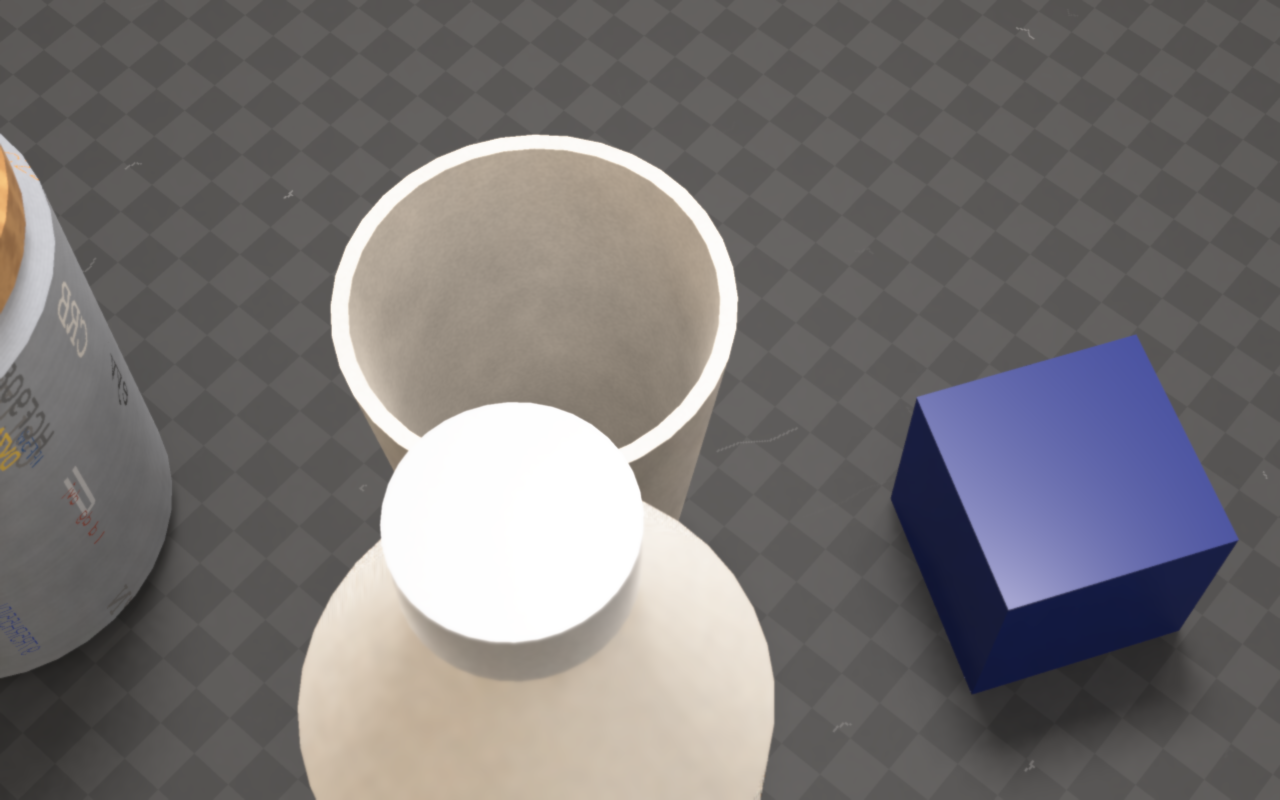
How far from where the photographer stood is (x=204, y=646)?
0.430m

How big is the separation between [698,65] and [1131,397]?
0.157 m

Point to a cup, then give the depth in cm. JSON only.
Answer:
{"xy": [541, 302], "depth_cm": 40.7}

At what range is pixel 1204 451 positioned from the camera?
1.483 ft

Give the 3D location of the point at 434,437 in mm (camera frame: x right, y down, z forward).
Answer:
(-24, 4, 232)

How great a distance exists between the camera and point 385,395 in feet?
1.235

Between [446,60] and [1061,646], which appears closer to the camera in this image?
[1061,646]

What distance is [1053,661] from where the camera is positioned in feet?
1.384

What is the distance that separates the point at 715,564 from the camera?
0.284m

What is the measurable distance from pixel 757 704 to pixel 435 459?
0.069 m

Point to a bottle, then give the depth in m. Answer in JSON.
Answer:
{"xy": [533, 635], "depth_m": 0.220}

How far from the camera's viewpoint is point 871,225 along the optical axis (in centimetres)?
48.1

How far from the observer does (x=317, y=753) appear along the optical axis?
271mm

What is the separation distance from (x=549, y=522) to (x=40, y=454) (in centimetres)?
17.1

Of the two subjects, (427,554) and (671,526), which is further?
(671,526)

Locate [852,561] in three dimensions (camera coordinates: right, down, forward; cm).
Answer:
(4.7, 3.6, 43.9)

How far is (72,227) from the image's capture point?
48.1cm

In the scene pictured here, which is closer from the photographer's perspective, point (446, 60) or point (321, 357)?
point (321, 357)

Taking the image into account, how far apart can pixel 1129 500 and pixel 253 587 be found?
18.9cm
